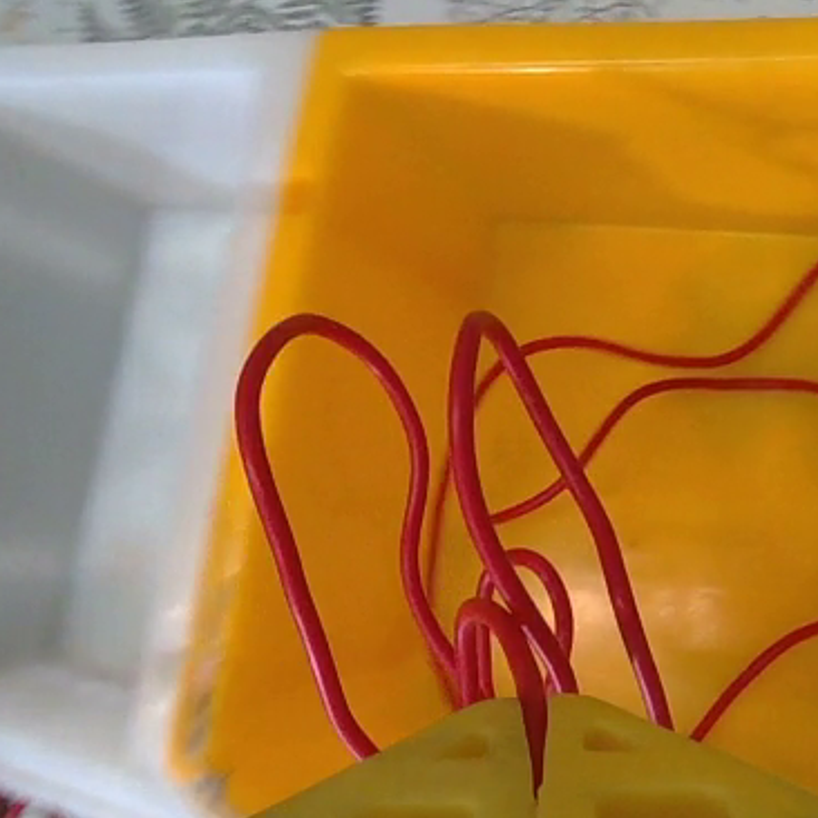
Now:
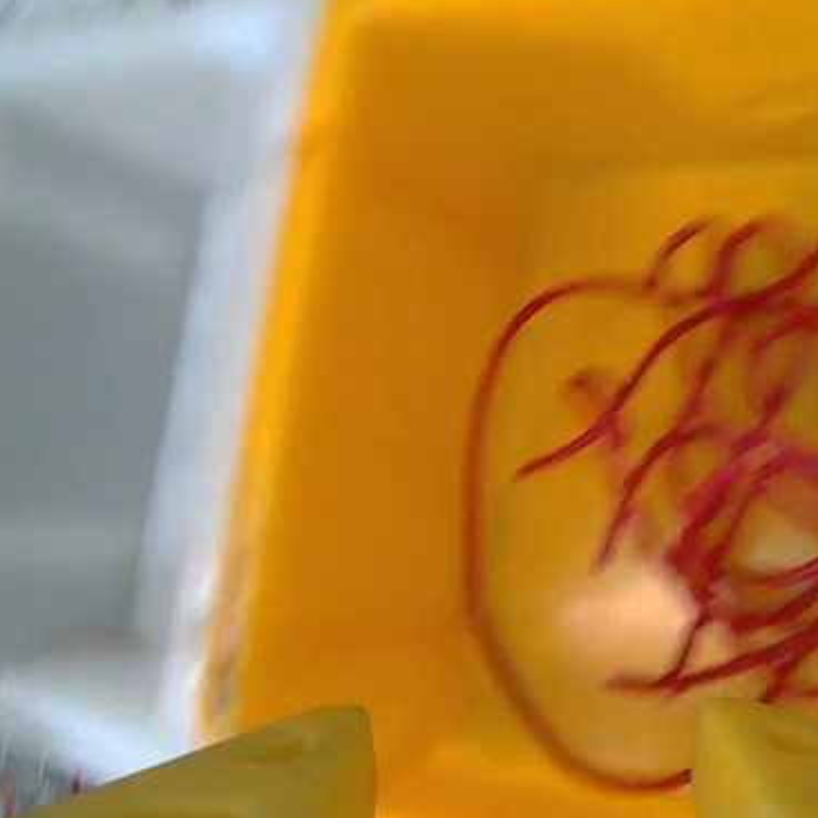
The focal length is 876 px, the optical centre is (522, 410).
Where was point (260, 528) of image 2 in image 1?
[240, 568]
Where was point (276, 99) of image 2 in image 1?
[259, 146]
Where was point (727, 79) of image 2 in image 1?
[690, 158]
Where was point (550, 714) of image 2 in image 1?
hidden
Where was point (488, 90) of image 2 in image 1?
[464, 148]
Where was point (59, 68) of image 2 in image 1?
[19, 86]
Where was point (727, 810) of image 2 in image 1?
on the gripper
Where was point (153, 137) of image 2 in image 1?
[107, 154]
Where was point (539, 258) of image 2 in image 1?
[495, 297]
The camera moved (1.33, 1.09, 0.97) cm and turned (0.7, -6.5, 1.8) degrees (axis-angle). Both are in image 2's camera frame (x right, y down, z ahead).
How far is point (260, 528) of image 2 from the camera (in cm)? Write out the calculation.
In image 1: (240, 568)
Lens distortion: small
Without the rotation = (240, 568) rotated by (-0.7, 6.5, -1.8) degrees = (351, 581)
Disparity in x = 351 - 260 = 91 px
Pixels from centre = 351 - 522 = -171 px
Depth = (focal length * move right - pixels from centre * move ahead) / disparity = (876 * 1.33 - (-171) * 0.97) / 91 = (1165.08 - (-165.87)) / 91 = 1330.95 / 91 = 14.6 cm
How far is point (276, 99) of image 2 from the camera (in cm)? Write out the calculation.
In image 1: (259, 146)
Lens distortion: small
Without the rotation = (259, 146) rotated by (-0.7, 6.5, -1.8) degrees = (357, 171)
Disparity in x = 357 - 276 = 81 px
Pixels from centre = 357 - 522 = -165 px
Depth = (focal length * move right - pixels from centre * move ahead) / disparity = (876 * 1.33 - (-165) * 0.97) / 81 = (1165.08 - (-160.05)) / 81 = 1325.13 / 81 = 16.4 cm
